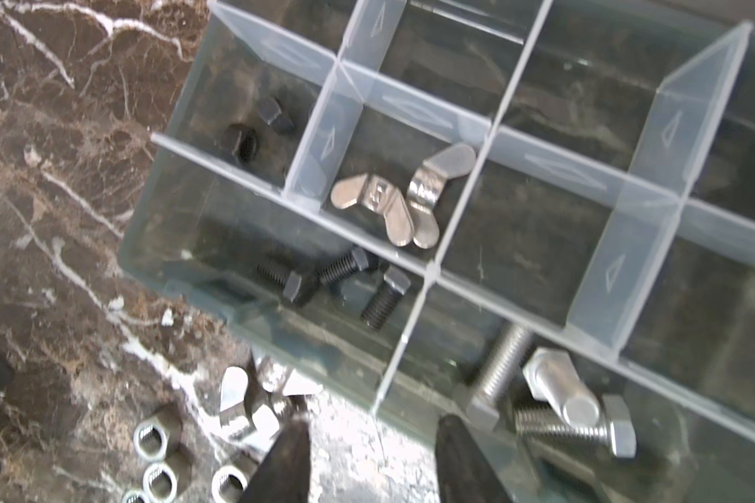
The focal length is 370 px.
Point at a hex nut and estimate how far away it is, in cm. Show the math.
Location: (157, 432)
Opposite edges: (147, 418), (171, 452)
Size in pixels = √((171 - 147)² + (452 - 418)²) = 42 px
Physical size ≈ 2.4 cm
Distance = focal length × physical size / size in pixels = 370 × 2.4 / 42 = 21.1 cm
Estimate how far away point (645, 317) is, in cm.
18.7
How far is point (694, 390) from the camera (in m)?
0.181
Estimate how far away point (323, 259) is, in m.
0.219
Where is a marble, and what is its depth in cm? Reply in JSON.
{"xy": [30, 16], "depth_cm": 26.6}
